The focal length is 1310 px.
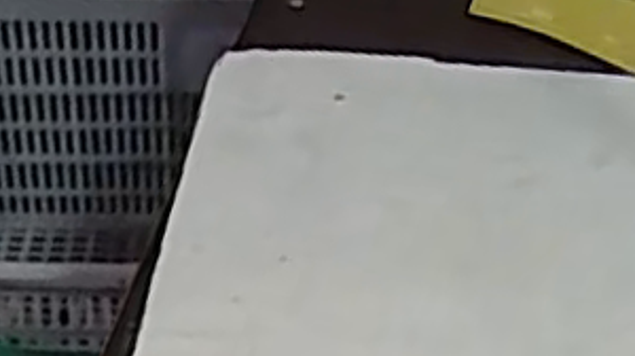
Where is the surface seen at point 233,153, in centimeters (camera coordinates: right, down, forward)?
(-2.5, -0.7, 40.3)

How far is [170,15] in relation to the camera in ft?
4.478

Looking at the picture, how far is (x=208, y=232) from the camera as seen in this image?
1.214 feet

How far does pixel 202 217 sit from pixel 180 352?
0.051m

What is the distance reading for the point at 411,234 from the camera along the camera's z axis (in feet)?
1.225

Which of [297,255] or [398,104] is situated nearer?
[297,255]

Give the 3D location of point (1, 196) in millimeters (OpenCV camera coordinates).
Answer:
(-358, 20, 1510)

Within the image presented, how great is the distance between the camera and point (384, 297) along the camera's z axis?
0.353 m

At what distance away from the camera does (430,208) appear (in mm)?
385

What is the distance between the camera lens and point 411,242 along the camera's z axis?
0.371m

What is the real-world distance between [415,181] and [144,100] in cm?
106.0

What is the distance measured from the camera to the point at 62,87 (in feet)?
4.664

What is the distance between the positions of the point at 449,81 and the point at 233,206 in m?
0.098

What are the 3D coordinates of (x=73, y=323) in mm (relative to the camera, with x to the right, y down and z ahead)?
(-195, 116, 1064)

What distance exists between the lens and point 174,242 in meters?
0.364

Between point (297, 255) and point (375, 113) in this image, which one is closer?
point (297, 255)

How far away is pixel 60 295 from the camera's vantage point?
1.051 metres

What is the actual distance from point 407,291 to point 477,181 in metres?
0.056

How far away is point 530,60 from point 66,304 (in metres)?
0.678
